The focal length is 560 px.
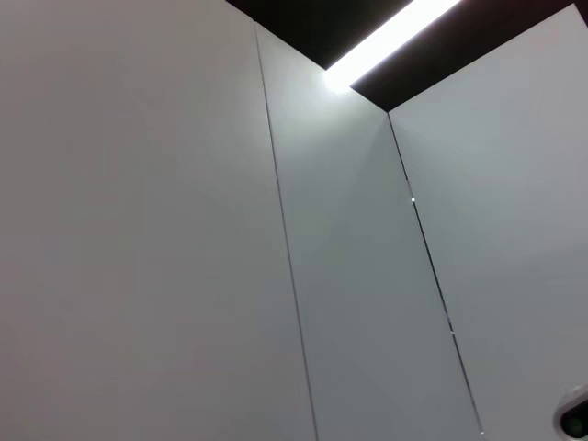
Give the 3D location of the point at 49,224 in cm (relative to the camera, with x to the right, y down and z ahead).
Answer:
(-20.8, 0.2, 49.2)

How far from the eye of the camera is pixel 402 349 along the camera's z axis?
34.85 inches

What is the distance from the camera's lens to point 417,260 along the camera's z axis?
3.568ft

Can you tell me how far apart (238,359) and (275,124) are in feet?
1.375

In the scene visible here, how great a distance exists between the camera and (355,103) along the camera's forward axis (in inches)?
47.31

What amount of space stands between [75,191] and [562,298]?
0.778 meters

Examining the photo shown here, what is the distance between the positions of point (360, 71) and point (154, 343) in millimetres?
2783

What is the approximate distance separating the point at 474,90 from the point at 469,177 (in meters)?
0.202

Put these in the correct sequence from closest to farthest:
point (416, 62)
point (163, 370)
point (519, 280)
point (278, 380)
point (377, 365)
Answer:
point (163, 370) → point (278, 380) → point (377, 365) → point (519, 280) → point (416, 62)

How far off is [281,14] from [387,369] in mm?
2478

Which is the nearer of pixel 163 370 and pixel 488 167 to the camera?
pixel 163 370

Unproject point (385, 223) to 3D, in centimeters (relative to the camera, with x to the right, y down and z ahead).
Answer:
(18.3, 0.2, 104.9)

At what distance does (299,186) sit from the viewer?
2.814 feet

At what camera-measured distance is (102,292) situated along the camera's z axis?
50.2 cm

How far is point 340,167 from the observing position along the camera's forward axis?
1.002 meters

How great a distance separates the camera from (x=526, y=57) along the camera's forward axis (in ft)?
3.704

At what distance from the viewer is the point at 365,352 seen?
79.7 centimetres

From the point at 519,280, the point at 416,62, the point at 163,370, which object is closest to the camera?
the point at 163,370

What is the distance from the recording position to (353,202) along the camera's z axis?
3.224ft

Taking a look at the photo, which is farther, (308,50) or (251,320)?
(308,50)

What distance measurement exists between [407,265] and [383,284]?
5.16 inches

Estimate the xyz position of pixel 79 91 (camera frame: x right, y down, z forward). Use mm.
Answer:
(-216, -137, 587)

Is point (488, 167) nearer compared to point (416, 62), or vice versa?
point (488, 167)
